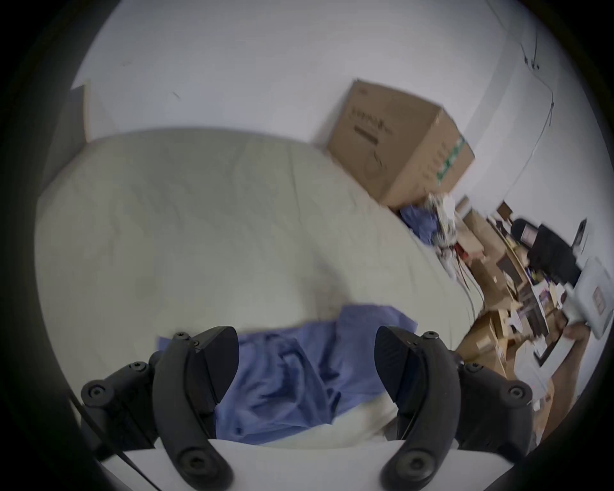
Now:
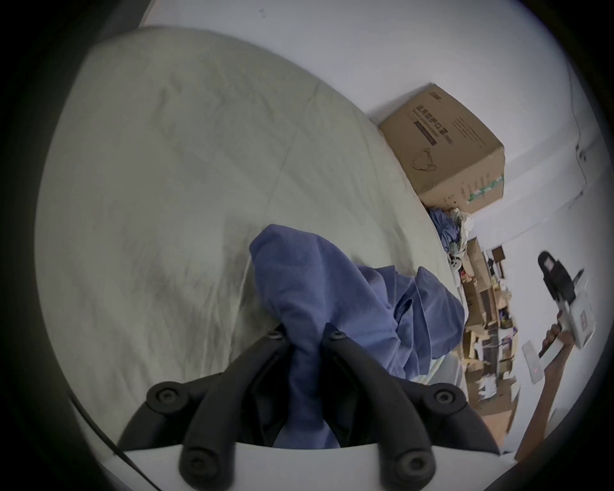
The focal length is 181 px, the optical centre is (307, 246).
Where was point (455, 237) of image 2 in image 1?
[435, 227]
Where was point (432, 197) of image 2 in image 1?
[397, 196]
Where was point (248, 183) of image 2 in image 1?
[161, 298]
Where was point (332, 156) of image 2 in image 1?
[236, 233]
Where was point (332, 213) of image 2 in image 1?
[226, 294]
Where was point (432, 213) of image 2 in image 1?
[403, 213]
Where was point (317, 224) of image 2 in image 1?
[212, 309]
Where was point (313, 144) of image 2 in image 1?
[215, 233]
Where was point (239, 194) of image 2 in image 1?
[157, 308]
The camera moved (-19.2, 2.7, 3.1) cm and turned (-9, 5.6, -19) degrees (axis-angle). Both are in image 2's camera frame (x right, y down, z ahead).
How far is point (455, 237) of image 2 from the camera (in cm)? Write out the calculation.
Same point in image 1: (435, 227)
Lens distortion: too large to triangulate
Depth ≈ 66.6 cm
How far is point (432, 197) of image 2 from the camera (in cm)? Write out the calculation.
Same point in image 1: (397, 196)
Lens distortion: too large to triangulate
Depth ≈ 69.6 cm
